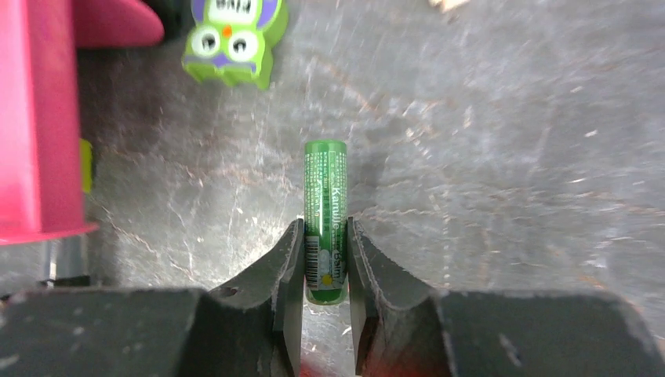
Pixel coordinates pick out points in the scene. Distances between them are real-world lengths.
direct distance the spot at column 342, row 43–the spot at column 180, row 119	0.110m.
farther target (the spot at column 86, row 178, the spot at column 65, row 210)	The spot at column 86, row 178.
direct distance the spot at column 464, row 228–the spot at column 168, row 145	0.180m.
